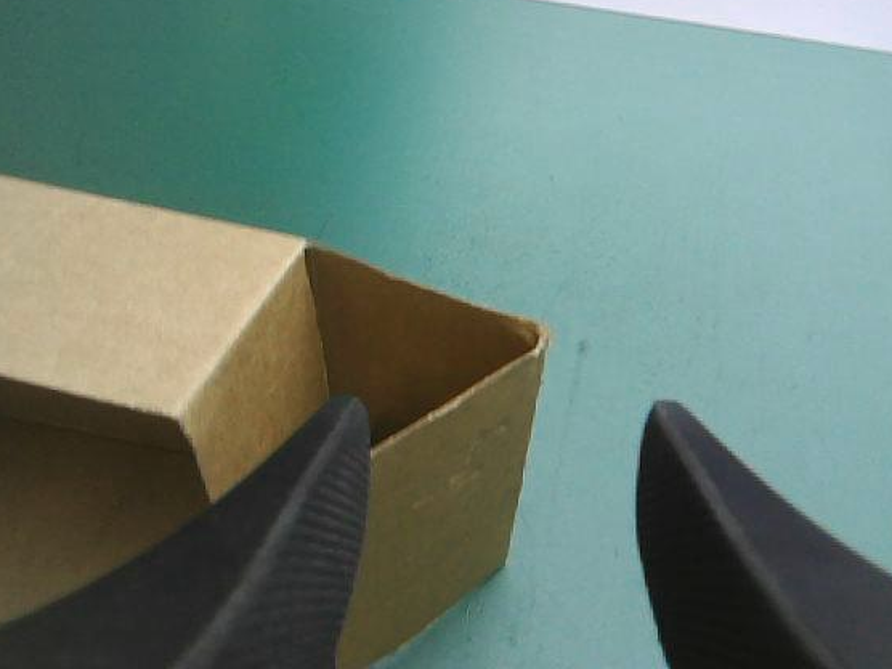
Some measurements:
Prompt: What left-right shift would put the TCP in line with the box @ x=146, y=299? Reply in plain English.
Response: 12.1 centimeters left, more or less.

Prompt: Along the gripper's pointing direction, how far is the fingertip plane from the box @ x=146, y=299? Reply in plain English.
Response: Roughly 14.6 centimeters.

